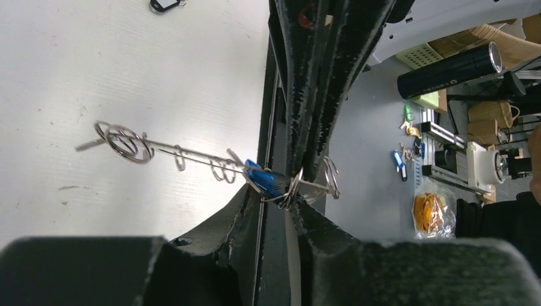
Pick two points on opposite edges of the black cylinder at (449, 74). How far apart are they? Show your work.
True size ~ 6.4 cm
Edge pixels: (444, 59), (453, 84)
Apparent size = sqrt((453 - 444)**2 + (84 - 59)**2) = 27 px
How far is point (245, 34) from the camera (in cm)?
46.1
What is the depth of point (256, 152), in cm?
44.4
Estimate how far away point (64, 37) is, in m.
0.308
